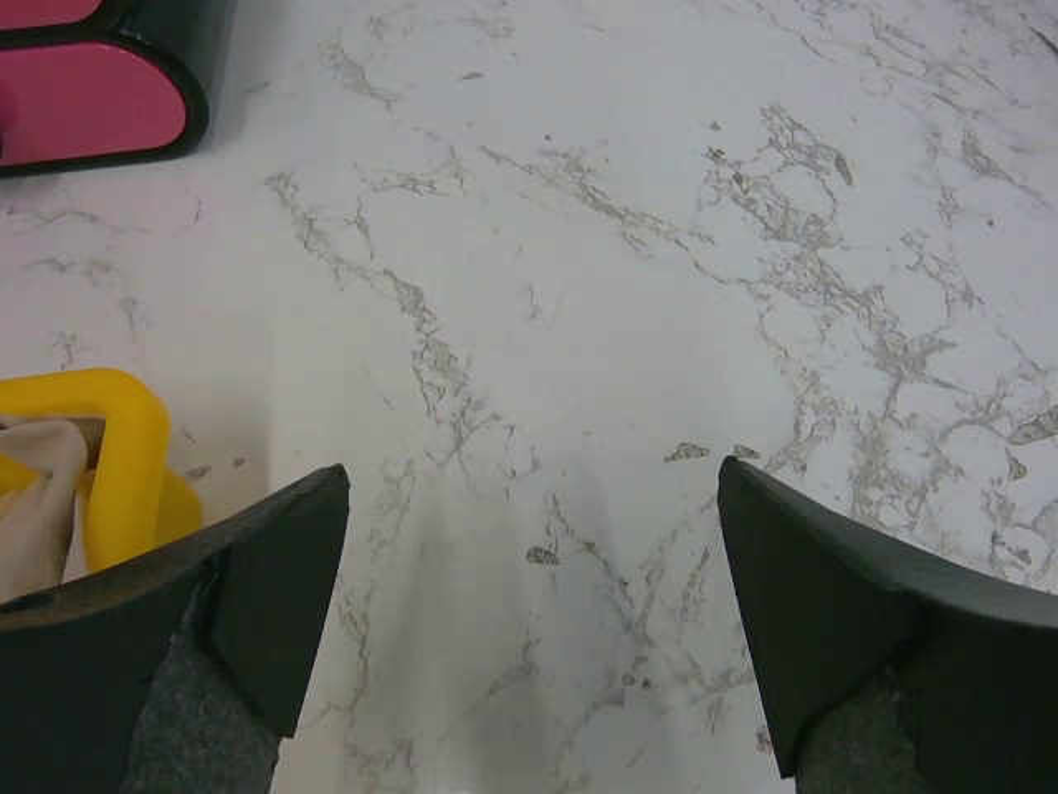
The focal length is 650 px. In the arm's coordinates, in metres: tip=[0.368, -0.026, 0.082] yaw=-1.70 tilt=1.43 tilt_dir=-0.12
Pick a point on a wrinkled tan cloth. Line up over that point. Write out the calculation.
Wrinkled tan cloth: pixel (38, 513)
Spot straight below the gripper: (543, 572)
Error right in the image ≈ -0.117 m
Error up in the image ≈ -0.005 m, after correcting for the viewing angle (in raw pixels, the point is above the landing spot)
Image right, in the arm's axes = (cos(yaw), sin(yaw)) = (cos(-1.70), sin(-1.70)) = (-0.129, -0.992)
Image up, in the arm's axes = (-sin(yaw), cos(yaw)) = (0.992, -0.129)
Move = error right × image right + error up × image up = -0.117 × (-0.129, -0.992) + (-0.005) × (0.992, -0.129) = (0.010, 0.117) m
Goal = tip + move = (0.368, -0.026) + (0.010, 0.117) = (0.378, 0.091) m
Distance to move = √(0.010² + 0.117²) = 0.117 m
Lined up already (within 0.02 m)? 0.117 ≥ 0.02, so no
